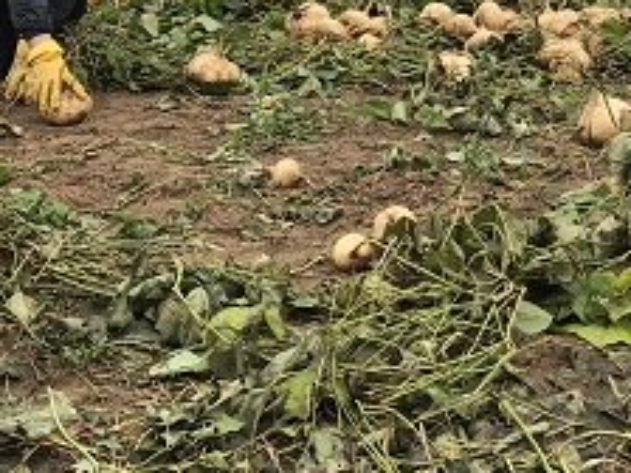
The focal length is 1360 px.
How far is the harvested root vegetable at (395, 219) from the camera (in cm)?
295.2
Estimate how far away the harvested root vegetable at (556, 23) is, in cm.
483.2
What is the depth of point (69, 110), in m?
4.10
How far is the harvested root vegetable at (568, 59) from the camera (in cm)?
446.1
